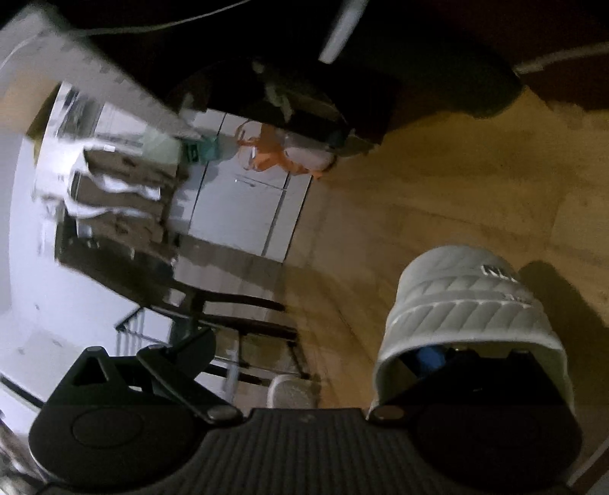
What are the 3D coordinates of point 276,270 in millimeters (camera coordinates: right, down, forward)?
(-156, 54, 1495)

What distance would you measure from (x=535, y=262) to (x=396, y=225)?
0.306 meters

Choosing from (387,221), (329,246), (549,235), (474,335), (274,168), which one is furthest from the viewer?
(274,168)

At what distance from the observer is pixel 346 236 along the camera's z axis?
753mm

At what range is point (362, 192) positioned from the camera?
0.724 meters

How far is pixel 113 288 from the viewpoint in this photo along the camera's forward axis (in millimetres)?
874

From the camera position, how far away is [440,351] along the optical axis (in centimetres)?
9.0

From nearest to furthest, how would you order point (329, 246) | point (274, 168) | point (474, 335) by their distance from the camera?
point (474, 335), point (329, 246), point (274, 168)

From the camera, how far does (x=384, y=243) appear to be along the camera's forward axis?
1.690 feet

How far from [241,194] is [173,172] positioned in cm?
37.2

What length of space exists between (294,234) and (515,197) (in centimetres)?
125.0

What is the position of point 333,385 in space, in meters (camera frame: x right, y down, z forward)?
(0.057, 0.258, 0.547)

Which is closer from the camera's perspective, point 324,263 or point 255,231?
point 324,263

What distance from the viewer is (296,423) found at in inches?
2.09

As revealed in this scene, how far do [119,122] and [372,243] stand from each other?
1.431 m

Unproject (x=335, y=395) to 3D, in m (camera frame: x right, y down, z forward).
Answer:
(0.059, 0.269, 0.521)

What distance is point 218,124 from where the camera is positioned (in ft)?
4.176

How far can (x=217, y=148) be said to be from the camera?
50.26 inches

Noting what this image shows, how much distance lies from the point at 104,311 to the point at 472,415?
206.5 centimetres

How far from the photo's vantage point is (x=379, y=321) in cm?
44.6

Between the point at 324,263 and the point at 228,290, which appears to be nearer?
the point at 324,263

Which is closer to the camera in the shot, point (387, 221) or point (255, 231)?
point (387, 221)

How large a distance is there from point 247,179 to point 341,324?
38.49 inches
